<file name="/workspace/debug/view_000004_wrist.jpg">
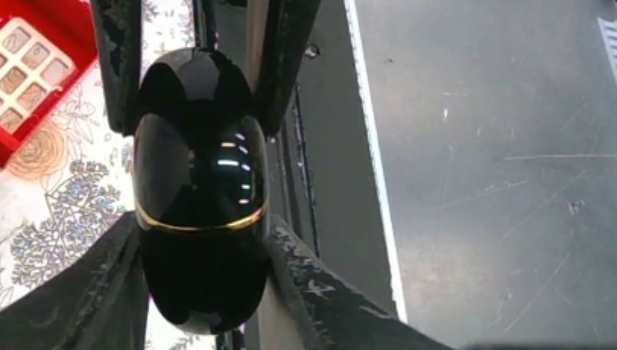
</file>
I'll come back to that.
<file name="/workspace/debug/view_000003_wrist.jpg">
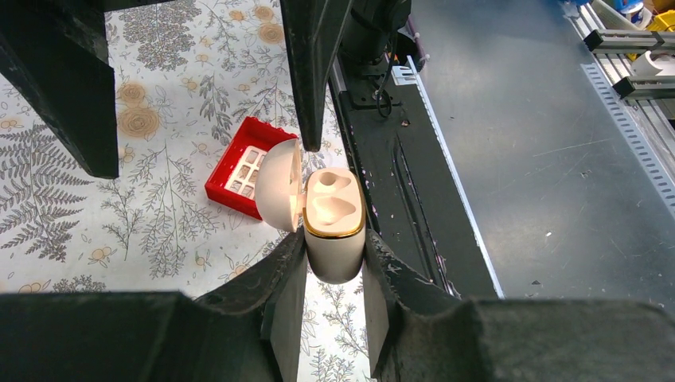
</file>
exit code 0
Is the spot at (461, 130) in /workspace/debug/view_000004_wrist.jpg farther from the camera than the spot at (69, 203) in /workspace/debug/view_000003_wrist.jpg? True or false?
True.
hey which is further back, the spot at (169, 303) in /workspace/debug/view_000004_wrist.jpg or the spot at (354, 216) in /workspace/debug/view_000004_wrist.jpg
The spot at (354, 216) in /workspace/debug/view_000004_wrist.jpg.
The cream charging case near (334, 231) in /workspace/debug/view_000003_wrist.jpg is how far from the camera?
115 mm.
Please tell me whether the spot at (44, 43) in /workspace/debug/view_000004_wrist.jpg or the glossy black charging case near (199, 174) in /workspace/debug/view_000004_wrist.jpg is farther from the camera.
The spot at (44, 43) in /workspace/debug/view_000004_wrist.jpg.
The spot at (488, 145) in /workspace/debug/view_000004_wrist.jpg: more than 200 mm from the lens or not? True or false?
True.
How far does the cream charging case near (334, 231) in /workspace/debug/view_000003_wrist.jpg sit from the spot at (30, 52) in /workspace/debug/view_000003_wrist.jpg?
120 mm.
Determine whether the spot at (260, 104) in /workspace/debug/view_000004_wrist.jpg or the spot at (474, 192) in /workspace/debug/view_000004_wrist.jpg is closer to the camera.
The spot at (260, 104) in /workspace/debug/view_000004_wrist.jpg.
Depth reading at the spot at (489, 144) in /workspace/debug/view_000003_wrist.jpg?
483 mm.
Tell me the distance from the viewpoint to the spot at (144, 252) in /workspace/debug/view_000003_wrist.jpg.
333 mm.
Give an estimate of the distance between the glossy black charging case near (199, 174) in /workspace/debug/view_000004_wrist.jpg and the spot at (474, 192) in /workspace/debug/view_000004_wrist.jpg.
451 mm.
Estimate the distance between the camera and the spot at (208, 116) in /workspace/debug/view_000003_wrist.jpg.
409 mm.
